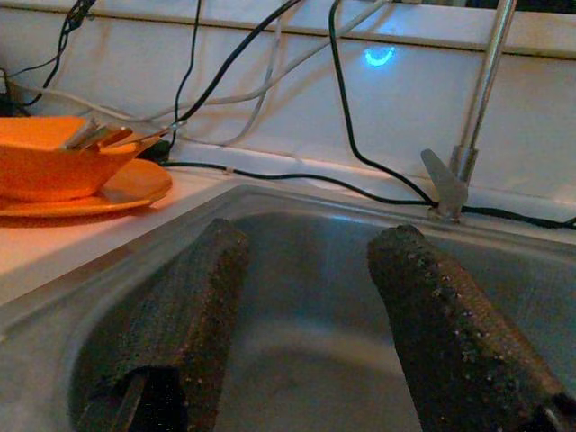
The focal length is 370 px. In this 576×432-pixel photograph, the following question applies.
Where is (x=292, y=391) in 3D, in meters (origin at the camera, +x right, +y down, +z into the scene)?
(0.006, 0.187, 0.375)

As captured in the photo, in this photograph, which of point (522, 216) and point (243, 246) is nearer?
point (243, 246)

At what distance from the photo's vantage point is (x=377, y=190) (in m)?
0.476

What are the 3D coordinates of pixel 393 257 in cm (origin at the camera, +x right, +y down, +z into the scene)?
(2.7, 1.1, 9.1)

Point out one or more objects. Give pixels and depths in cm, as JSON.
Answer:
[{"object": "orange plate", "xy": [118, 191], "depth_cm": 36.4}]

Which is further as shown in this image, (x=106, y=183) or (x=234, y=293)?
(x=106, y=183)

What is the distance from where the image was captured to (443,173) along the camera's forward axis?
1.258 feet

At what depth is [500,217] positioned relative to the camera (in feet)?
1.485

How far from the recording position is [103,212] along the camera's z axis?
32.2cm

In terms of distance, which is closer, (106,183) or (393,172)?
(106,183)

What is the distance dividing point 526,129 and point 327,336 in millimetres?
346

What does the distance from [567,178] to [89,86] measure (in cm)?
67.4

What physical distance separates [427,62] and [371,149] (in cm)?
12.2

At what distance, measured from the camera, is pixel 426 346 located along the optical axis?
2.88 inches

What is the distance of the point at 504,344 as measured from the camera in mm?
60

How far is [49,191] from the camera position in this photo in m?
0.306

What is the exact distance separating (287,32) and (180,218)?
11.01 inches

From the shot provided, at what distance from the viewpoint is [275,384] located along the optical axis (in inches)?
14.93
